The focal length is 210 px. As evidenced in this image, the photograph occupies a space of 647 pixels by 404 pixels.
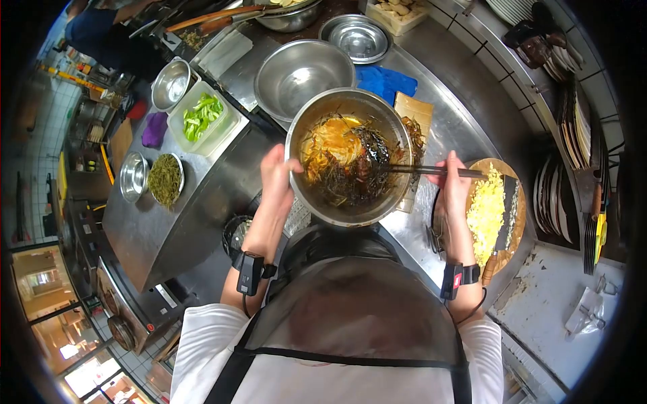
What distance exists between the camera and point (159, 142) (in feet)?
2.010

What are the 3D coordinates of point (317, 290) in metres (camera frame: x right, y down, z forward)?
(0.000, 0.119, 0.249)

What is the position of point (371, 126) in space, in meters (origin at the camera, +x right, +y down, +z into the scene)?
(0.124, -0.166, 0.449)

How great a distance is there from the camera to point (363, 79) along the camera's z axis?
0.547 meters

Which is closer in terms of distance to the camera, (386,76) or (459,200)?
(459,200)

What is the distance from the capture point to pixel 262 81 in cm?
51.1

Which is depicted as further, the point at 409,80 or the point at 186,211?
the point at 186,211

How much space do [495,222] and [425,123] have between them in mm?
355

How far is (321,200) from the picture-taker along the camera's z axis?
0.431 meters

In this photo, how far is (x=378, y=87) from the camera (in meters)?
0.525

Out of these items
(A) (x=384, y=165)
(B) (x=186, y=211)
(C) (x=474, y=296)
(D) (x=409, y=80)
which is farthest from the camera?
(B) (x=186, y=211)

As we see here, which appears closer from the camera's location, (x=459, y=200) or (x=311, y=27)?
(x=459, y=200)

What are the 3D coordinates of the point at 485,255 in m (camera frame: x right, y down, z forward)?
(0.478, 0.165, 0.431)

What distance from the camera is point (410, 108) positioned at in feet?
1.715

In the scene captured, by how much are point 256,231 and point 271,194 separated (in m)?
0.068

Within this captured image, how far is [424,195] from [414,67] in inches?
16.88

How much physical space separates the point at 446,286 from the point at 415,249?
0.949 ft

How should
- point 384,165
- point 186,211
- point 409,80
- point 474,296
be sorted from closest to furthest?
point 474,296
point 384,165
point 409,80
point 186,211

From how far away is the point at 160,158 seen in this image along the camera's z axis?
1.788 ft

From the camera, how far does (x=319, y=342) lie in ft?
0.567

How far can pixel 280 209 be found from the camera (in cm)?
34.2

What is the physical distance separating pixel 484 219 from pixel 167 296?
1.868 m

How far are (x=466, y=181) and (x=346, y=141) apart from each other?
27.0cm
